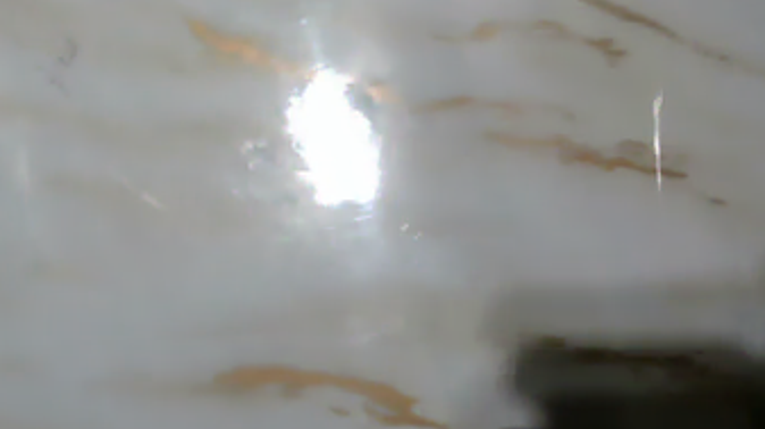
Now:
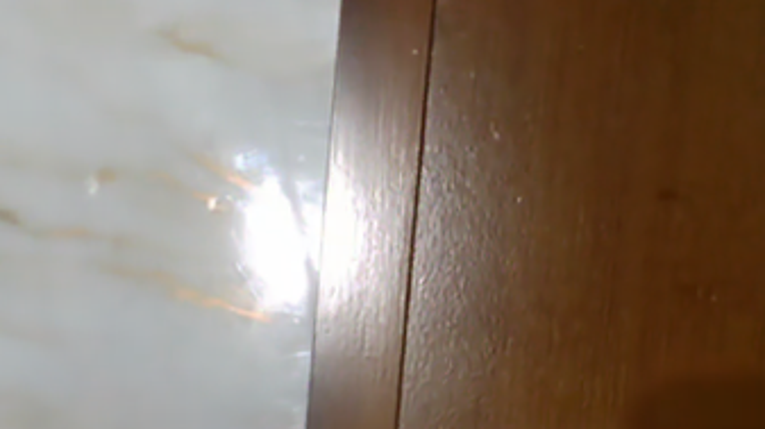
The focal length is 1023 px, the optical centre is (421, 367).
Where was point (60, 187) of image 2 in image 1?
[436, 52]
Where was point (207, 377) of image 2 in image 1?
[617, 249]
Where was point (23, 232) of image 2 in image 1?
[401, 109]
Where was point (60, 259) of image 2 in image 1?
[444, 135]
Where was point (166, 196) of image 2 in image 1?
[557, 49]
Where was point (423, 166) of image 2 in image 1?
out of view
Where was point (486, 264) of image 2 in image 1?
out of view
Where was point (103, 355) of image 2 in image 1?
[501, 237]
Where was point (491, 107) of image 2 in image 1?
out of view
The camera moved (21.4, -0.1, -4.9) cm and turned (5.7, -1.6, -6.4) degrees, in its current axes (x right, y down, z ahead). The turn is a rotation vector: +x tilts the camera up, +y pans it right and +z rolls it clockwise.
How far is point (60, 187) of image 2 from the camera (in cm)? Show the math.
Same point in image 1: (436, 52)
Lens distortion: small
Corrected for the turn = (436, 52) rotated by (-5.7, 1.6, 6.4) degrees = (492, 165)
Disparity in x = 492 − 60 = 432 px
Pixels from centre = 492 − 421 = 71 px
Depth = (focal length × move right − pixels from centre × move ahead) ÷ disparity = (1023 × 21.4 − 71 × (-4.9)) ÷ 432 = (21892.2 − (-347.9)) ÷ 432 = 22240.1 ÷ 432 = 51.5 cm
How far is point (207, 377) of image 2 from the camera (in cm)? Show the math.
Same point in image 1: (617, 249)
Lens distortion: small
Corrected for the turn = (617, 249) rotated by (-5.7, 1.6, 6.4) degrees = (652, 375)
Disparity in x = 652 − 207 = 445 px
Pixels from centre = 652 − 421 = 231 px
Depth = (focal length × move right − pixels from centre × move ahead) ÷ disparity = (1023 × 21.4 − 231 × (-4.9)) ÷ 445 = (21892.2 − (-1131.9)) ÷ 445 = 23024.1 ÷ 445 = 51.7 cm
